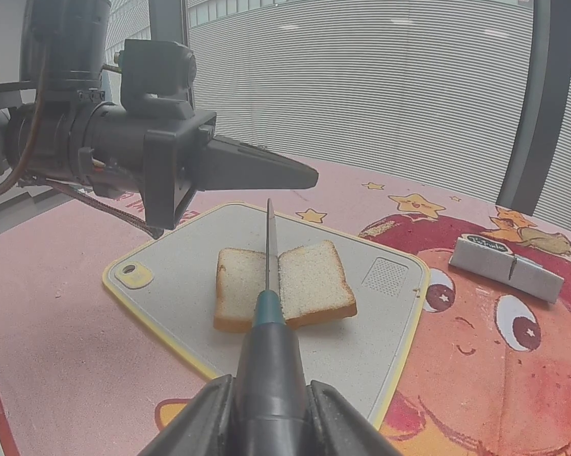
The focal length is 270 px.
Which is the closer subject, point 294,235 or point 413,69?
point 294,235

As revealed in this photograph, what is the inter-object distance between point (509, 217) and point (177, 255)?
0.476 meters

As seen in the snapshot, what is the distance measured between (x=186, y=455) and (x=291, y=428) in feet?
0.090

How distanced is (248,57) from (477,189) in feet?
3.271

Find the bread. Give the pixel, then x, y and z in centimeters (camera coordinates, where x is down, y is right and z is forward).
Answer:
(315,281), at (3.8, 2.2, 18.4)

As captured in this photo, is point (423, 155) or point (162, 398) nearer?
point (162, 398)

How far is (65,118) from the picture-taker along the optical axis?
122 mm

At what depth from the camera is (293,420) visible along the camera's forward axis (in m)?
0.060

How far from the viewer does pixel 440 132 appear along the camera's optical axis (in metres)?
0.747

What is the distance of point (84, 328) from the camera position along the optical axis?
0.162 metres

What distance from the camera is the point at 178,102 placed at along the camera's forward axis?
13.6 cm

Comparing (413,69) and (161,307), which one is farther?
(413,69)

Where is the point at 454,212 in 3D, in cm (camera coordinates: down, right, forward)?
(-2.5, 24.6, 35.0)

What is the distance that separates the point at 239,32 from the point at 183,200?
1.166 meters

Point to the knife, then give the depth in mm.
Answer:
(265,334), 82 mm

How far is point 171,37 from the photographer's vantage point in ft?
3.449

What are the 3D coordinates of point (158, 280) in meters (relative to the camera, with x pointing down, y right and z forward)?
(0.044, -0.109, 0.210)

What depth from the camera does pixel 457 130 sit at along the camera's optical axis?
713 millimetres

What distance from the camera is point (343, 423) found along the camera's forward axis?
0.059 metres
